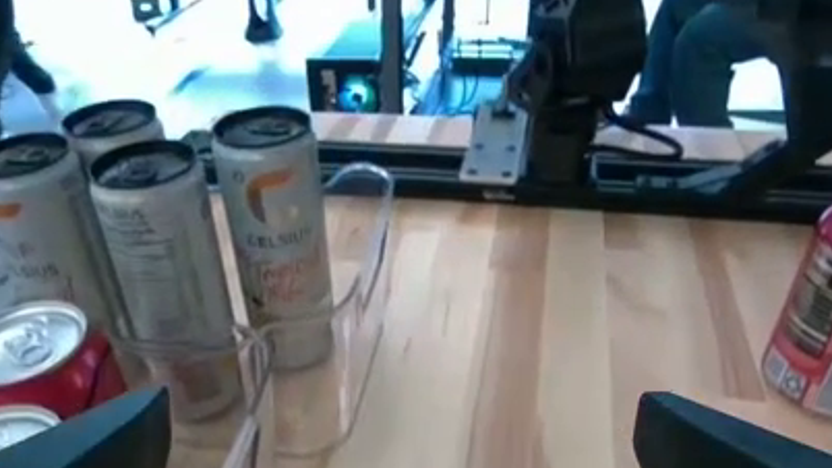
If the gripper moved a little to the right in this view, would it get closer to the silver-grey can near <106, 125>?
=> no
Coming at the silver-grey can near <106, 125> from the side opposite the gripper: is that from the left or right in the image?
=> left
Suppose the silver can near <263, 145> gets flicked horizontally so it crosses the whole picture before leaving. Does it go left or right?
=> right
